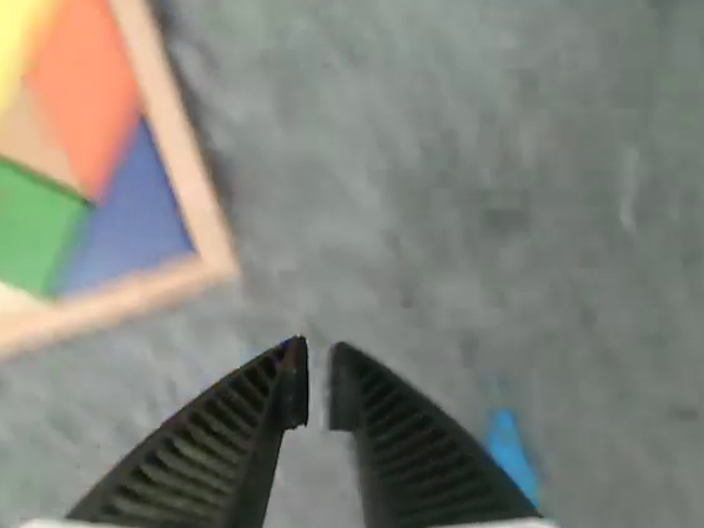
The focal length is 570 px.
Prompt: What's the depth to the spot at (667,473)? Tell me briefly.
Response: Looks like 198 millimeters.

Prompt: Tell which is farther away: the spot at (448,25) or the spot at (192,514). Tell me briefly.
Response: Looks like the spot at (448,25).

Prompt: Tell me the distance between the camera and the spot at (24,205). Tell me briefly.
Response: That's 174 millimeters.

